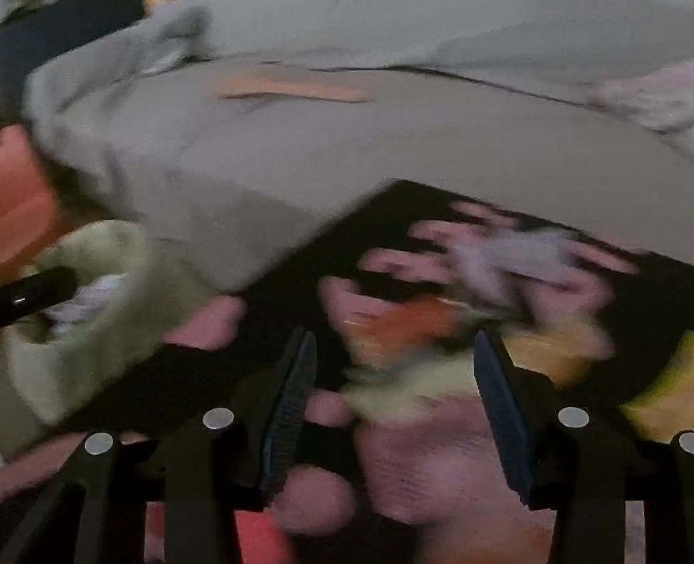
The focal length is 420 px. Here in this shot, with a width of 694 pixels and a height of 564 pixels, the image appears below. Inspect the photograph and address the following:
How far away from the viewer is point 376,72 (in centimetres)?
98.6

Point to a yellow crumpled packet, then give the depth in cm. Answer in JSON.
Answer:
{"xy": [691, 387], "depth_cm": 20.5}

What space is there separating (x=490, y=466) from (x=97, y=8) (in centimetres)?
229.4

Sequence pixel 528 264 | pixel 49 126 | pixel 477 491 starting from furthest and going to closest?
1. pixel 49 126
2. pixel 528 264
3. pixel 477 491

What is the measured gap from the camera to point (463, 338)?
26.9 cm

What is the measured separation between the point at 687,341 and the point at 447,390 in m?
0.200

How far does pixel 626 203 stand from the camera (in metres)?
0.465

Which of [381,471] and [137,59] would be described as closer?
[381,471]

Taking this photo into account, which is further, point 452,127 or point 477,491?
point 452,127

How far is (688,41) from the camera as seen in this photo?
53.6 cm

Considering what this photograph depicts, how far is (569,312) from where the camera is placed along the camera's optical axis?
0.300 metres

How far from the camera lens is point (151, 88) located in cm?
117.1

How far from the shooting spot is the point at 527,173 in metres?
0.543

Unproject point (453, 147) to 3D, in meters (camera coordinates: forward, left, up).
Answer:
(0.622, -0.166, 0.211)

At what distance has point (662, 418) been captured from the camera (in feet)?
0.654

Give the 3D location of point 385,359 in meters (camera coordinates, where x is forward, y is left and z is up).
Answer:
(0.278, -0.025, -0.052)

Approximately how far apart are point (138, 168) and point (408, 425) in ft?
3.107

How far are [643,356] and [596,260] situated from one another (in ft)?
0.384
